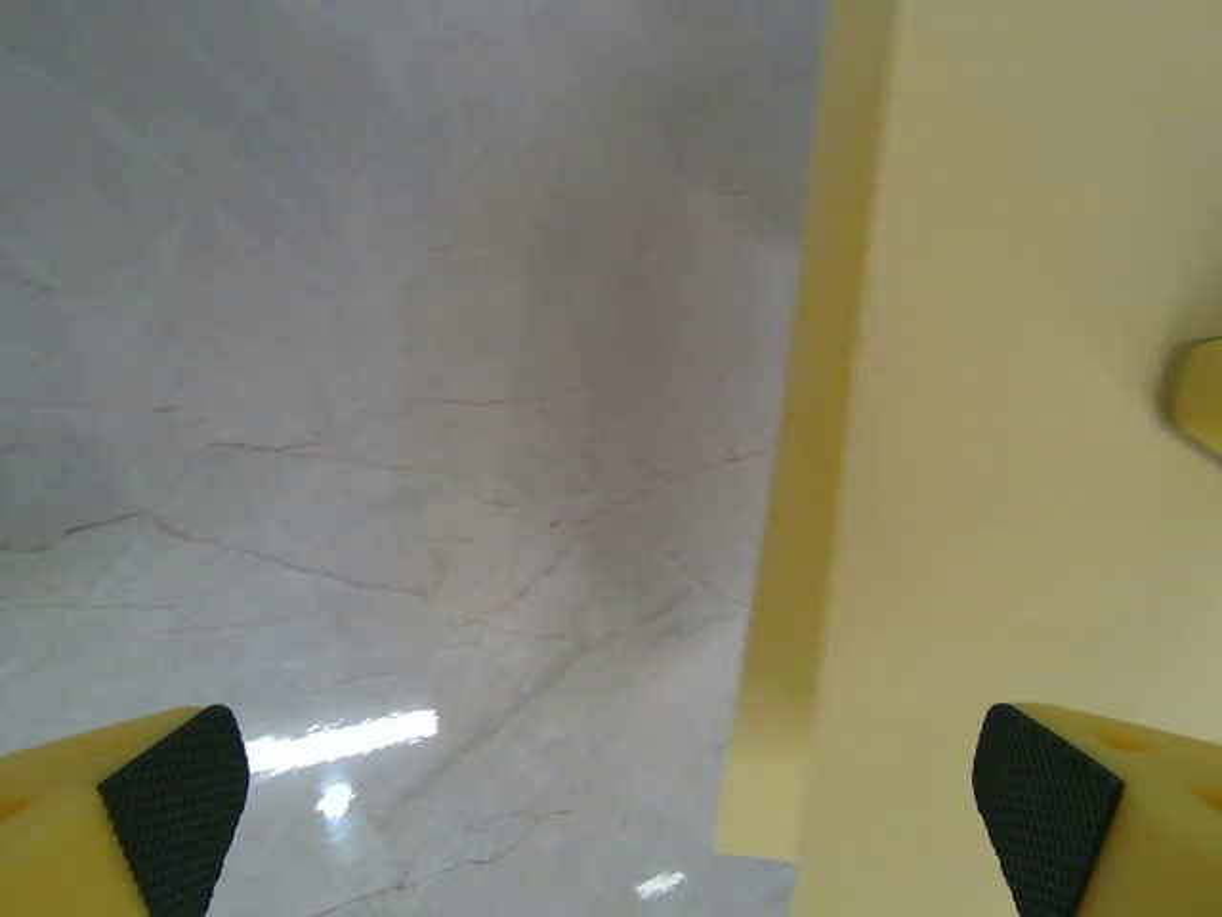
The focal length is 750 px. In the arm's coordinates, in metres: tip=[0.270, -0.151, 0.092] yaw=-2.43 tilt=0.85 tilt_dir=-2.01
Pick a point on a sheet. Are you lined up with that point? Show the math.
Sheet: pixel (1032, 383)
Where the gripper would land if lowered straight down: (318, 606)
Offset right in the picture ≈ 0.082 m
Offset up in the picture ≈ 0.043 m
Picture right, in the arm's axes = (cos(yaw), sin(yaw)) = (cos(-2.43), sin(-2.43)) = (-0.757, -0.653)
Picture up, in the arm's axes = (-sin(yaw), cos(yaw)) = (0.653, -0.757)
Move = offset right * picture right + offset up * picture up = 0.082 * (-0.757, -0.653) + 0.043 * (0.653, -0.757) = (-0.034, -0.086) m
Target = tip + move = (0.270, -0.151) + (-0.034, -0.086) = (0.236, -0.237) m
Distance to move = sqrt((-0.034)^2 + (-0.086)^2) = 0.092 m
Lined up (within 0.02 m)? 0.092 >= 0.02, so no
